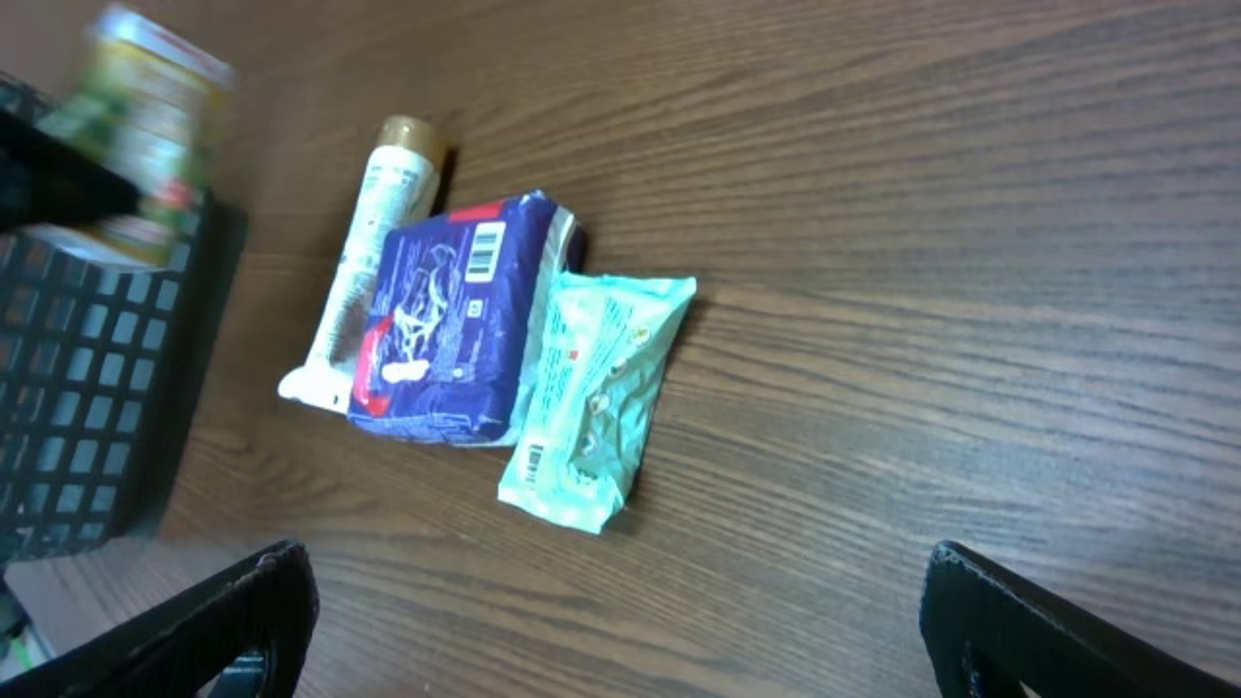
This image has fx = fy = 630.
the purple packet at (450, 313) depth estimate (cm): 32.6
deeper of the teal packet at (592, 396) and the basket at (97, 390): basket
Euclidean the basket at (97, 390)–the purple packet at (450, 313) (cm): 39.5
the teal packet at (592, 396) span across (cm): 5.8
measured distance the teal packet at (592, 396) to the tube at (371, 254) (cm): 18.6
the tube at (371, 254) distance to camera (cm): 38.8
